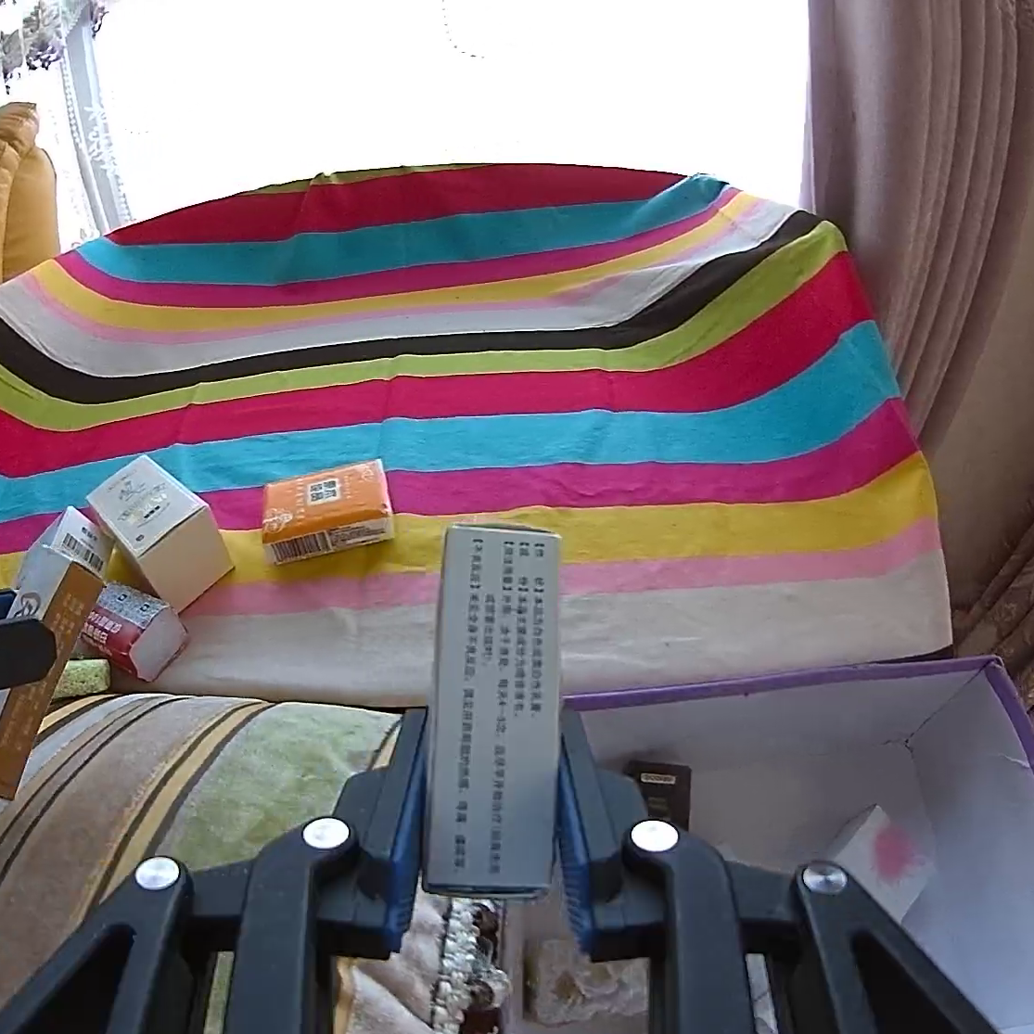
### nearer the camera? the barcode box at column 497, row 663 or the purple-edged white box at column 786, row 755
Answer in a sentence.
The barcode box sits closer.

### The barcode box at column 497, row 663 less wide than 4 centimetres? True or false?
true

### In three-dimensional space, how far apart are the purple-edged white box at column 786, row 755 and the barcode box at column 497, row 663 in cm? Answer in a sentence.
I'd say 30.3 centimetres.

